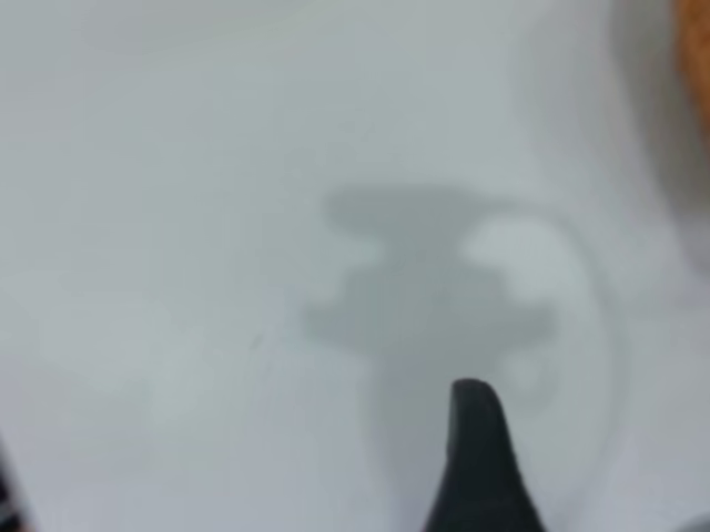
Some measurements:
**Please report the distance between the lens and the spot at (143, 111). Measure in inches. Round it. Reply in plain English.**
The distance from the camera to the spot at (143, 111) is 18 inches.

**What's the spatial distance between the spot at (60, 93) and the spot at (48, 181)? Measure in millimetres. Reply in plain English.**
The spot at (48, 181) lies at a distance from the spot at (60, 93) of about 60 millimetres.

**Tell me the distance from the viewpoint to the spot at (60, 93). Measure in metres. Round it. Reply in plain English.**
The spot at (60, 93) is at a depth of 0.46 metres.

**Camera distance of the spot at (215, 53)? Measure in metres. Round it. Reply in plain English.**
In this image, the depth of the spot at (215, 53) is roughly 0.45 metres.

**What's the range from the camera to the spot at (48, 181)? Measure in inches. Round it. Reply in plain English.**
The spot at (48, 181) has a depth from the camera of 18 inches.

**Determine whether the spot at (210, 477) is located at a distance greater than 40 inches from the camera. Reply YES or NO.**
NO.

